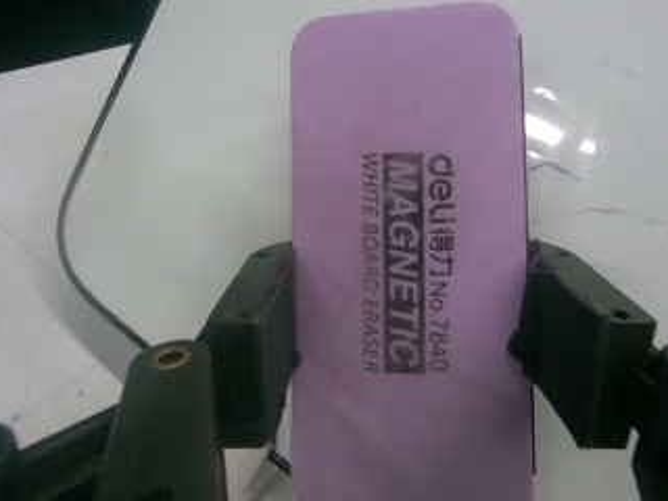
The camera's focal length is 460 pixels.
Which sits in front relative to the camera, the point at x=587, y=180 or the point at x=470, y=316?
point at x=470, y=316
distance camera the point at x=13, y=111
Measure in centimetres.
29.4
What is the Euclidean distance between the point at x=13, y=111 and the point at x=199, y=176? Measure in centimetres.
21.6
The point at x=368, y=406 and the point at x=107, y=147: how much farther off is the second one? Measure in centimetres.
8.3
From this vantage point, how far off is the point at x=456, y=128? Measure in centimetres.
8.3
How much is the distance from the point at x=587, y=180 to the point at x=368, y=406? Measure in centimetres.
7.5
